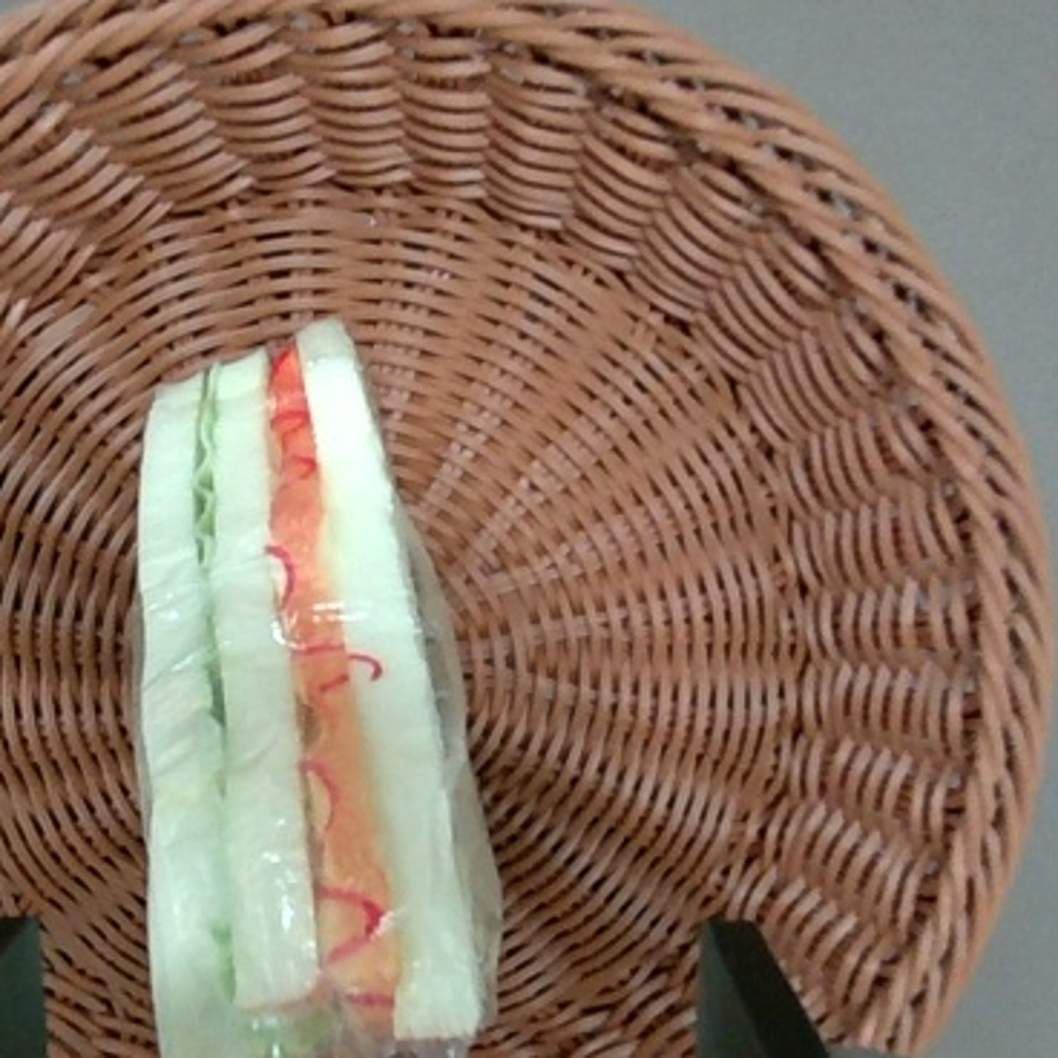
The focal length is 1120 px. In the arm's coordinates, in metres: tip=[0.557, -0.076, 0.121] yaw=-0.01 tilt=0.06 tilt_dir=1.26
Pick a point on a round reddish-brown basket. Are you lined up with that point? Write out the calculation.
Round reddish-brown basket: at (714, 472)
Going straight down, the gripper lands at: (380, 933)
Gap right in the picture ≈ 0.075 m
Gap up in the picture ≈ 0.067 m
Picture right, in the arm's axes = (cos(yaw), sin(yaw)) = (cos(-0.01), sin(-0.01)) = (1.000, -0.010)
Picture up, in the arm's axes = (-sin(yaw), cos(yaw)) = (0.010, 1.000)
Move = gap right · picture right + gap up · picture up = 0.075 · (1.000, -0.010) + 0.067 · (0.010, 1.000) = (0.076, 0.066) m
Target = tip + move = (0.557, -0.076) + (0.076, 0.066) = (0.633, -0.010) m
Distance to move = √(0.076² + 0.066²) = 0.101 m
Lined up (within 0.02 m)? 0.101 ≥ 0.02, so no
